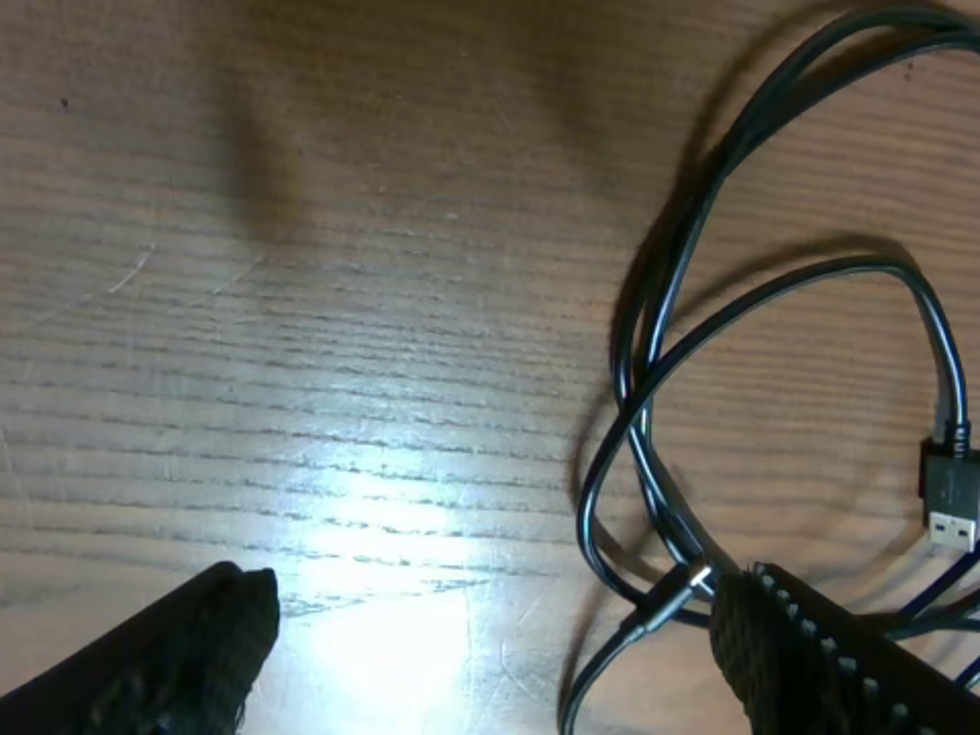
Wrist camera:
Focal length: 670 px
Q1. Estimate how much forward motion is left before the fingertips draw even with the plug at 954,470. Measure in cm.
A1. 9.3 cm

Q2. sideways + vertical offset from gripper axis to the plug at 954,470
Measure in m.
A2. 0.137 m right, then 0.041 m down

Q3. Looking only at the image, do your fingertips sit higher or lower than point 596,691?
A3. higher

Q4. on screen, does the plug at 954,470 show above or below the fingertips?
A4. above

